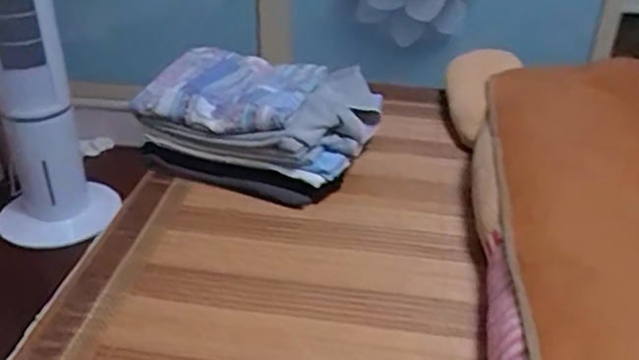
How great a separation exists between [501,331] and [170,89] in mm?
686

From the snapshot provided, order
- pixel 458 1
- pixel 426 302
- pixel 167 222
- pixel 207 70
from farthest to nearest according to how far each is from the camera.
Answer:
pixel 458 1, pixel 207 70, pixel 167 222, pixel 426 302

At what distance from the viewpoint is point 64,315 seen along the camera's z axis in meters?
0.797

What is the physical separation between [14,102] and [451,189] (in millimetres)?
1208

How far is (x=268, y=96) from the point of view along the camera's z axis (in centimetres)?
105.7

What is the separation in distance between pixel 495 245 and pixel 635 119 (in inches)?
14.30

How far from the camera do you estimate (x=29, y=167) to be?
1767mm

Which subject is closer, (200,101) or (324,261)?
(324,261)

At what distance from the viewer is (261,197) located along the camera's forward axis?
3.395 ft

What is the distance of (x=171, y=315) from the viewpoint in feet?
2.615

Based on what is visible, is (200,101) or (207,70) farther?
(207,70)

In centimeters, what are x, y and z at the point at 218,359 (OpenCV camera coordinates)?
(-11.9, 21.2, 73.9)

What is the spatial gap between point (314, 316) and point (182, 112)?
443mm

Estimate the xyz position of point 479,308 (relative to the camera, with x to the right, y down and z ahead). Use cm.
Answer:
(21.1, 17.0, 82.7)

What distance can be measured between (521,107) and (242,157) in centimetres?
52.3

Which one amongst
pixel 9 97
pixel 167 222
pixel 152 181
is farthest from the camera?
pixel 9 97

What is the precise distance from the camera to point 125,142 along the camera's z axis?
2.313 metres

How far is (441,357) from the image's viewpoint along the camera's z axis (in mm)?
752

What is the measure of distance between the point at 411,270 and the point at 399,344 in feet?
0.492

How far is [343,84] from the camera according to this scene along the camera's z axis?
1155mm

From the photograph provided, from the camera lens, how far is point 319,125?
3.386 ft

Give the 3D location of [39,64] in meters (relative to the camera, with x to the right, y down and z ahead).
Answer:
(-0.740, -0.306, 1.656)
